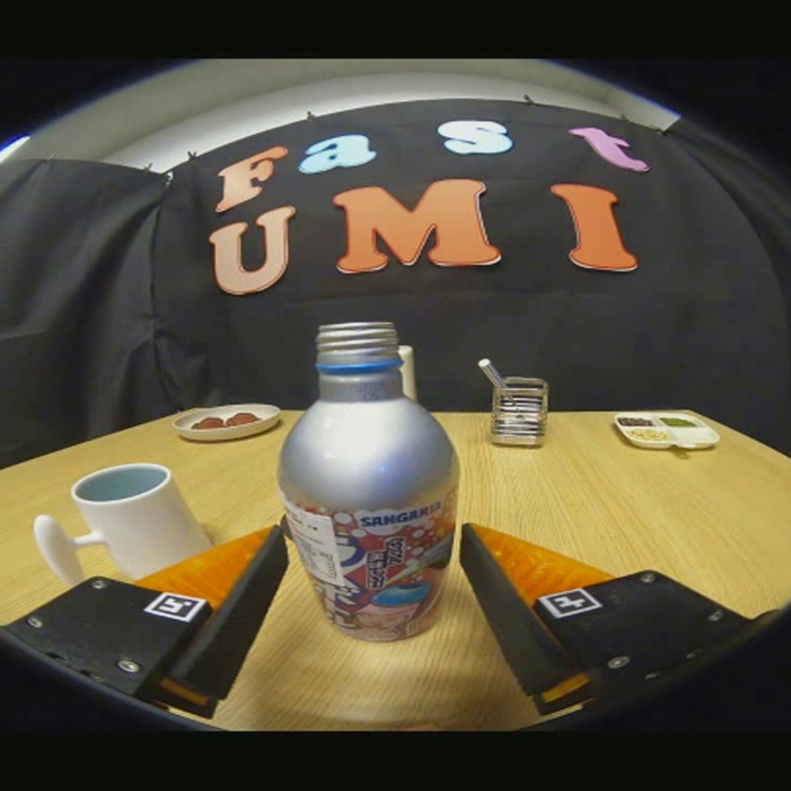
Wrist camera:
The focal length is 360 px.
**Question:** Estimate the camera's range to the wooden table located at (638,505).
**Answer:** 25.9 centimeters

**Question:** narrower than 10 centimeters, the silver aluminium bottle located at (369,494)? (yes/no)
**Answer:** yes

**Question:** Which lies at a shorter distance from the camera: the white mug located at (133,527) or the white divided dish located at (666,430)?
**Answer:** the white mug

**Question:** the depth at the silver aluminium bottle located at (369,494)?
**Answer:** 11.6 centimeters

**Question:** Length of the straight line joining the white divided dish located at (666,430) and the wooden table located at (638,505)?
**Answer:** 26.3 centimeters

